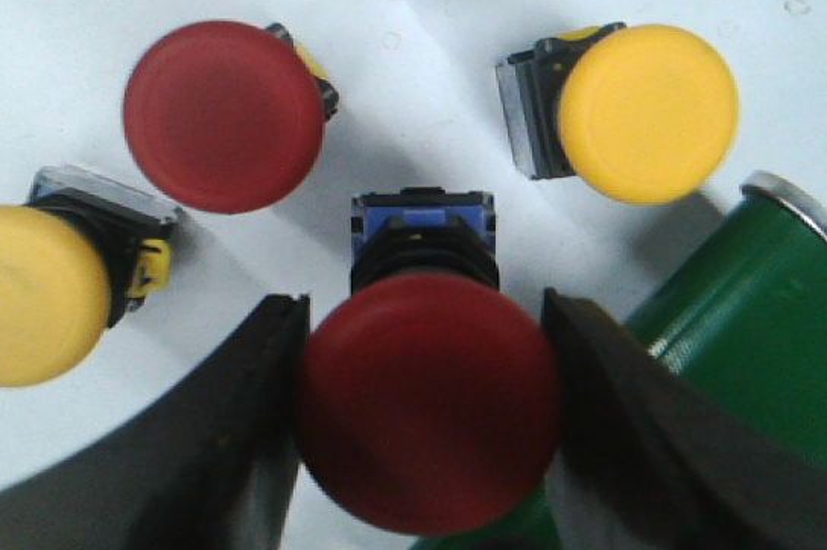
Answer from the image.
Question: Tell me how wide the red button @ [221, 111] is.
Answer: 3.8 centimeters.

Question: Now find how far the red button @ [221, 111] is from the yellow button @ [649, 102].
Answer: 8.7 centimeters.

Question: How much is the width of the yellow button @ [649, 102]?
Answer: 3.7 centimeters.

